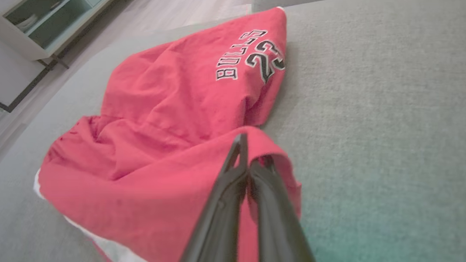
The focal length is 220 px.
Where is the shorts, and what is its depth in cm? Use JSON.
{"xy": [172, 122], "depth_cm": 17.8}
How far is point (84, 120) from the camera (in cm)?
23.5
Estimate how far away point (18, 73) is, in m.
1.622
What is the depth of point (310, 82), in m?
0.191
